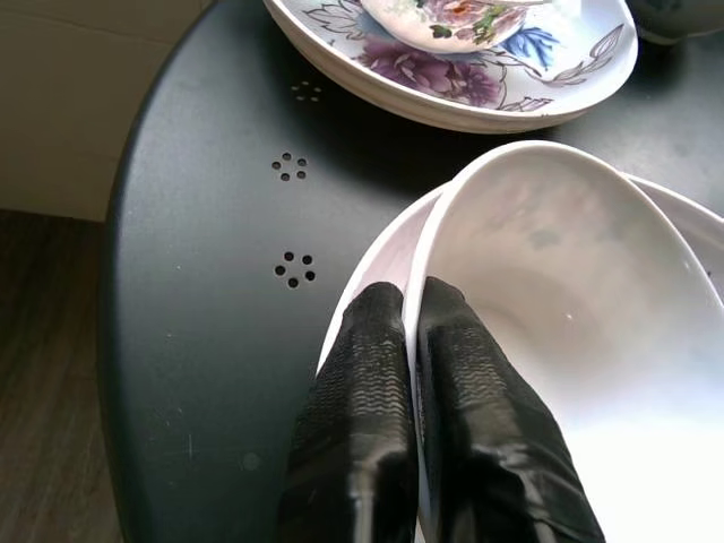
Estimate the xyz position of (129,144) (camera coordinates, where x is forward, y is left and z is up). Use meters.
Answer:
(0.185, 0.094, 0.050)

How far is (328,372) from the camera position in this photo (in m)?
0.07

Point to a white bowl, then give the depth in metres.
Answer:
(566, 294), 0.159 metres

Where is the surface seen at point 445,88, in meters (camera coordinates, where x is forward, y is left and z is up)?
(0.232, -0.042, 0.090)

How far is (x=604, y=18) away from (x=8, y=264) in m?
0.97

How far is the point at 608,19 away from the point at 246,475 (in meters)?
0.29

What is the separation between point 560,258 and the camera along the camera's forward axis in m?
0.15

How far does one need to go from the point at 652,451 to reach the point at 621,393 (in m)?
0.02

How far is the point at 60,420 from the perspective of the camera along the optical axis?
2.332 feet

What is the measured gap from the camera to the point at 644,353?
155mm

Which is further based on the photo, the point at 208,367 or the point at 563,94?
the point at 563,94

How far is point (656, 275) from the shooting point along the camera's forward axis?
0.493 feet

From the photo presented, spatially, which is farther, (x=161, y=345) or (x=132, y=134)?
(x=132, y=134)

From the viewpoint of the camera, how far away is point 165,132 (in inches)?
7.50

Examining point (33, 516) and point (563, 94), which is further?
point (33, 516)

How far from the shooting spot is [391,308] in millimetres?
78

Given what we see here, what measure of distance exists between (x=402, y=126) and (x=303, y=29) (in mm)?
62

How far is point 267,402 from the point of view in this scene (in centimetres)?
15.1
